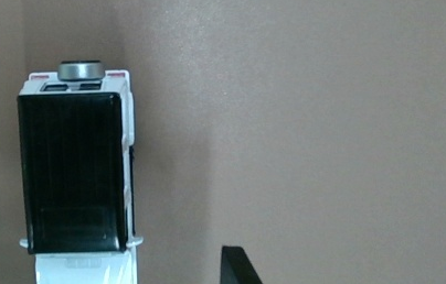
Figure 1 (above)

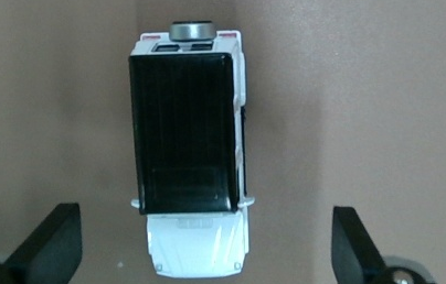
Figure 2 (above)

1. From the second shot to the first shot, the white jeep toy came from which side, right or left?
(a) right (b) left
a
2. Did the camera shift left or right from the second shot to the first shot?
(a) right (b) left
a
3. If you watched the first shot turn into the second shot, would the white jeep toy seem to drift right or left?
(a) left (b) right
b
